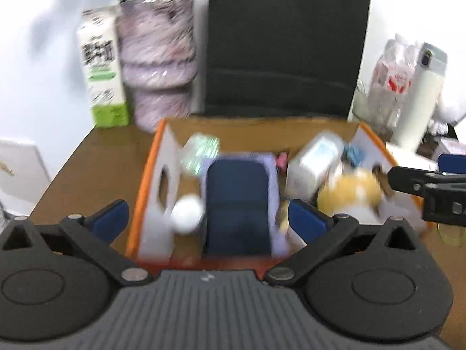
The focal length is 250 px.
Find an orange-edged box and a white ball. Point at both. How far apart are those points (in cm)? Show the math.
Orange-edged box: pixel (144, 183), depth: about 25.3 cm
White ball: pixel (187, 214), depth: about 27.5 cm
Gap in the image plane: about 5.7 cm
Depth gap = 27.5 - 25.3 = 2.2 cm
Distance = sqrt(gap in the image plane^2 + depth gap^2) = sqrt(5.7^2 + 2.2^2) = 6.1 cm
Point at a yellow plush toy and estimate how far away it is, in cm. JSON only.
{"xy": [350, 193], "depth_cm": 25.5}
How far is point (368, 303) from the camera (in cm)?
4.1
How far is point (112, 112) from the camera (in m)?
0.470
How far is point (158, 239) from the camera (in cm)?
23.8
